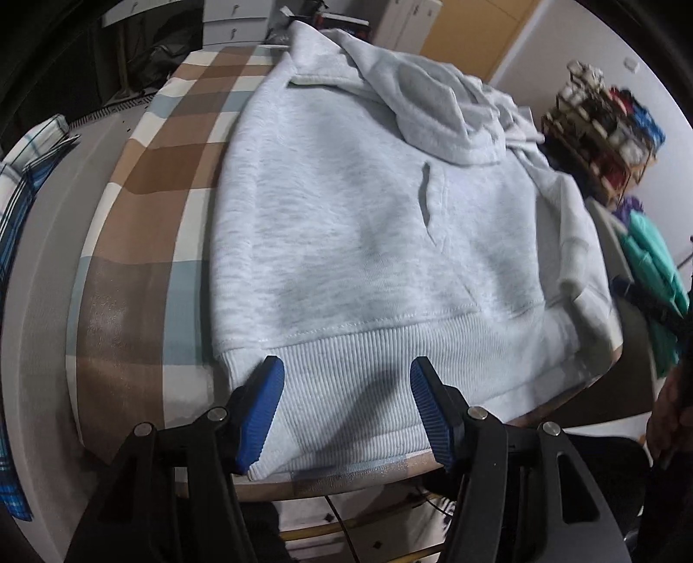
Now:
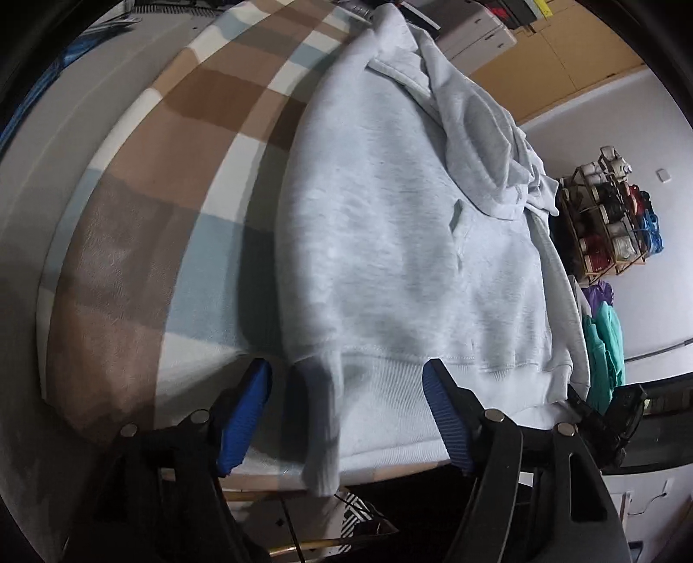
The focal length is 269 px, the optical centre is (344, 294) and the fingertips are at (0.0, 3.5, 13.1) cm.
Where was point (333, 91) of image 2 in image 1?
[245, 122]
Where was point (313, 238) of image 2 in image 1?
[224, 254]
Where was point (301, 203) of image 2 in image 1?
[217, 229]
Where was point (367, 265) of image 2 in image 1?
[317, 251]
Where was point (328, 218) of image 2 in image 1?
[254, 227]
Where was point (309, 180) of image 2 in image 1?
[223, 207]
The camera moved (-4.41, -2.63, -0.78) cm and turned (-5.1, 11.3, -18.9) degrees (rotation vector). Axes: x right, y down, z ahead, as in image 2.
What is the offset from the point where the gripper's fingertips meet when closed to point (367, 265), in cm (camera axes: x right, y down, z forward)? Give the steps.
Same point in image 1: (317, 251)
Lens distortion: small
Corrected for the turn = (317, 251) rotated by (5.1, -11.3, 18.9) degrees = (282, 209)
Shift in x = 282 - 367 = -85 px
Pixels from centre = 282 - 344 = -62 px
Depth = (focal length * move right - pixels from centre * move ahead) / shift = (269 * (-4.41) - (-62) * (-0.78)) / (-85) = (-1186.29 - 48.36) / (-85) = -1234.65 / (-85) = 14.5 cm
Right of the camera = (x - centre x) * depth / focal length = (367 - 344) * 14.5 / 269 = 1.2 cm
Down from the camera = (y - centre y) * depth / focal length = (265 - 294) * 14.5 / 269 = -1.6 cm
Offset = (right, down, depth) - fingertips = (1.2, -1.6, 14.5) - (0.0, 3.5, 13.1) = (1.2, -5.1, 1.4) cm
Between the fingers? no
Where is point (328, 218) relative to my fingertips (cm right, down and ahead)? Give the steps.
Same point in image 1: (254, 227)
Lens distortion: small
Corrected for the turn = (254, 227) rotated by (5.1, -11.3, 18.9) degrees = (222, 156)
Shift in x = 222 - 328 = -106 px
Pixels from centre = 222 - 344 = -122 px
Depth = (focal length * move right - pixels from centre * move ahead) / shift = (269 * (-4.41) - (-122) * (-0.78)) / (-106) = (-1186.29 - 95.16) / (-106) = -1281.45 / (-106) = 12.1 cm
Right of the camera ~ -0.7 cm
Down from the camera ~ -3.6 cm
Offset = (right, down, depth) - fingertips = (-0.7, -3.6, 12.1) - (0.0, 3.5, 13.1) = (-0.7, -7.1, -1.0) cm
Between the fingers? no
